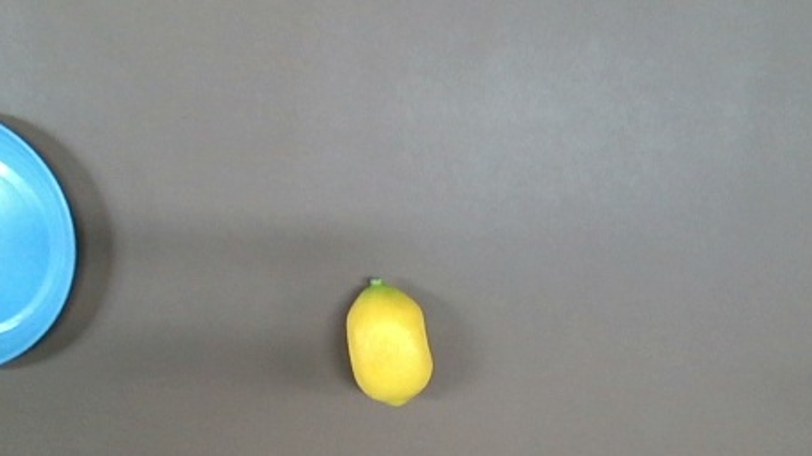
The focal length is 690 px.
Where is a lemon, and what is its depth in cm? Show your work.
Pixel: (390, 356)
Endpoints: (375, 279), (400, 405)
Apparent span = √((400 - 375)² + (405 - 279)²) = 128 px
Real span ≈ 9.3 cm
Depth = focal length · real span / apparent span = 690 · 9.3 / 128 = 50.1 cm
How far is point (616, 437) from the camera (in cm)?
55.0
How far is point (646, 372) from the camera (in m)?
0.54
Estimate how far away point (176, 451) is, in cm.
55.1
